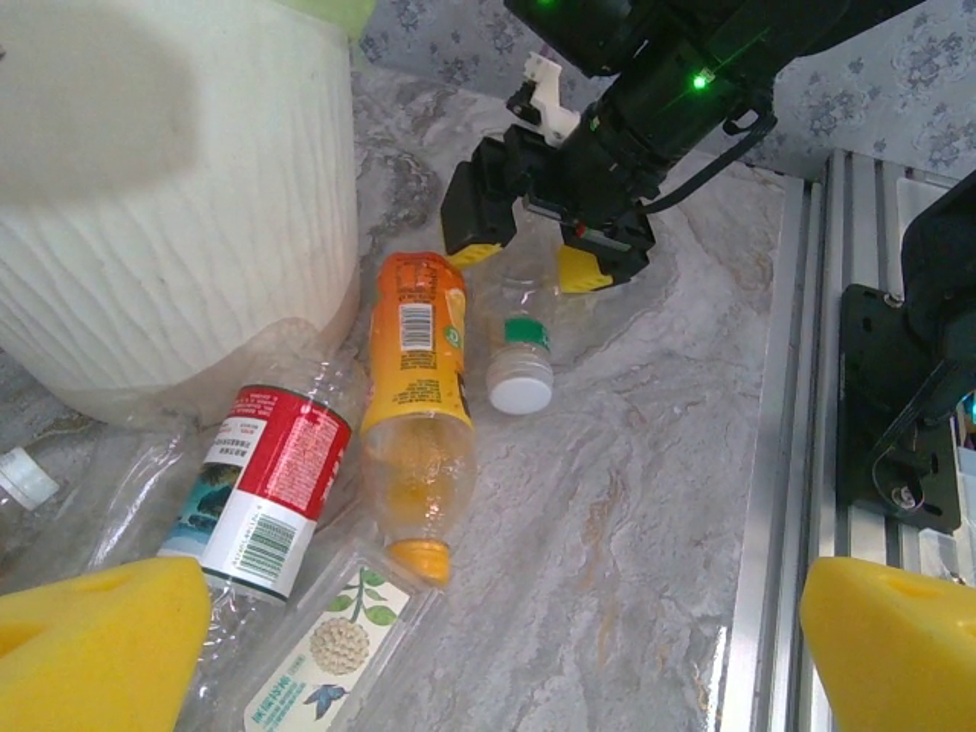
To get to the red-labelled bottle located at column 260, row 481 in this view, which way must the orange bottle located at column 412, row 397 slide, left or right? left
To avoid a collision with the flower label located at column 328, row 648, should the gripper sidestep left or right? right
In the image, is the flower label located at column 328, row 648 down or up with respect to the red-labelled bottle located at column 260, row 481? down
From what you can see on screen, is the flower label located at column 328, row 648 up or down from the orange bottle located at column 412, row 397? down
